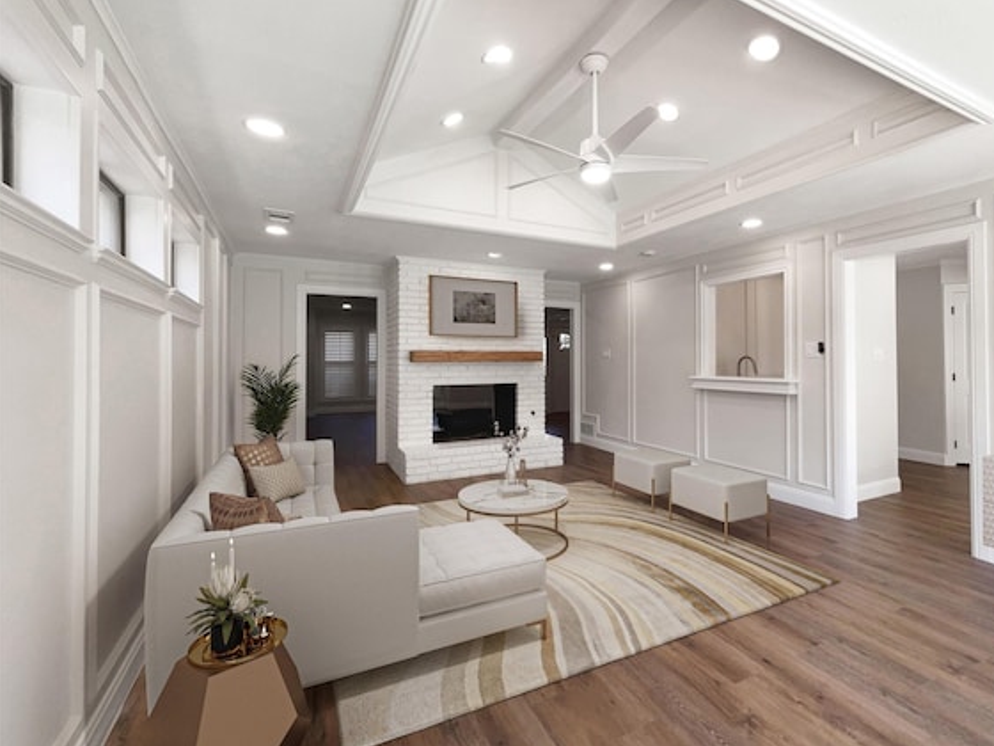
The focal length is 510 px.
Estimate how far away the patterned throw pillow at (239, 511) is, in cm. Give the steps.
Edges: (208, 512), (269, 512)
Physical span ≈ 24.0 cm
Span in the image = 269 - 208 = 61 px
Depth = focal length · physical span / span in the image = 510 · 24.0 / 61 = 200.7 cm
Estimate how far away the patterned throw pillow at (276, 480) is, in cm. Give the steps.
Edges: (251, 487), (303, 476)
Physical span ≈ 34.3 cm
Span in the image = √((303 - 251)² + (487 - 476)²) = 53 px
Depth = focal length · physical span / span in the image = 510 · 34.3 / 53 = 330.1 cm
